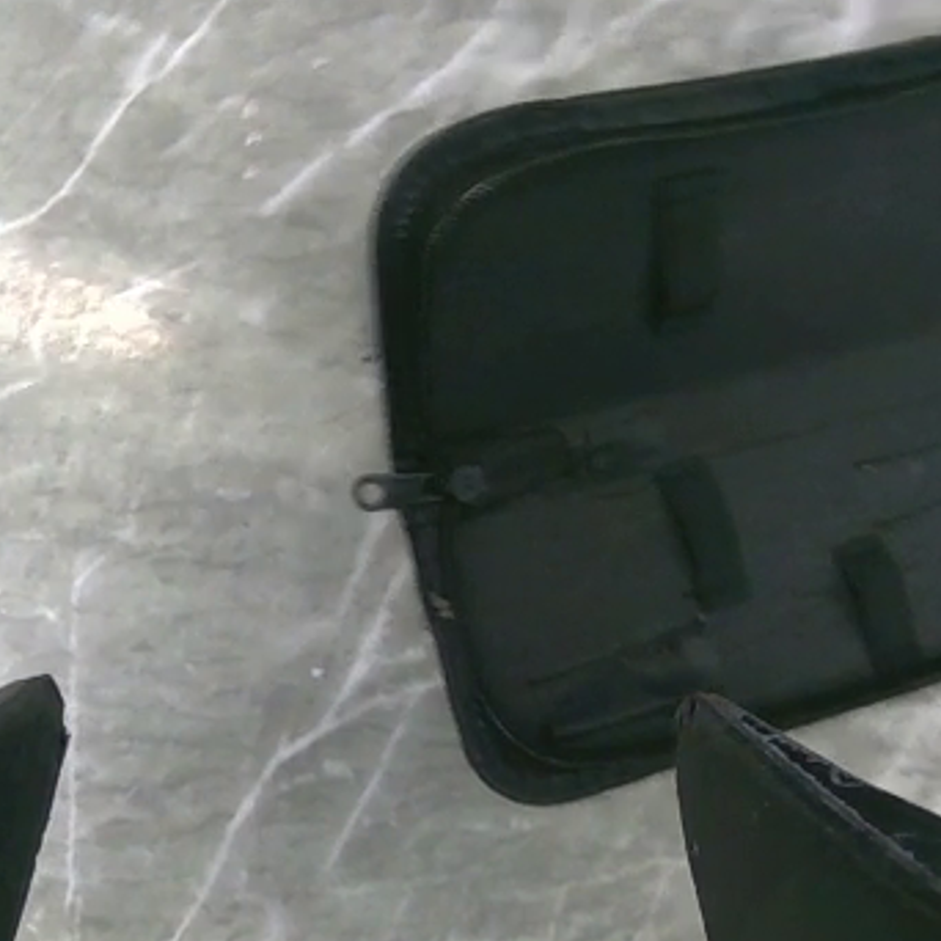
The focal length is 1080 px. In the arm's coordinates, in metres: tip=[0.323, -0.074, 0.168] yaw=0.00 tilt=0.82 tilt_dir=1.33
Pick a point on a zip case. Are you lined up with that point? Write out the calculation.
Zip case: pixel (733, 436)
Spot straight below the gripper: (248, 593)
Offset right in the picture ≈ 0.144 m
Offset up in the picture ≈ 0.046 m
Picture right, in the arm's axes = (cos(yaw), sin(yaw)) = (cos(0.00), sin(0.00)) = (1.000, 0.000)
Picture up, in the arm's axes = (-sin(yaw), cos(yaw)) = (0.000, 1.000)
Move = offset right × picture right + offset up × picture up = 0.144 × (1.000, 0.000) + 0.046 × (0.000, 1.000) = (0.144, 0.046) m
Target = tip + move = (0.323, -0.074) + (0.144, 0.046) = (0.467, -0.028) m
Length of the move = √(0.144² + 0.046²) = 0.151 m
Lined up (within 0.02 m)? 0.151 ≥ 0.02, so no
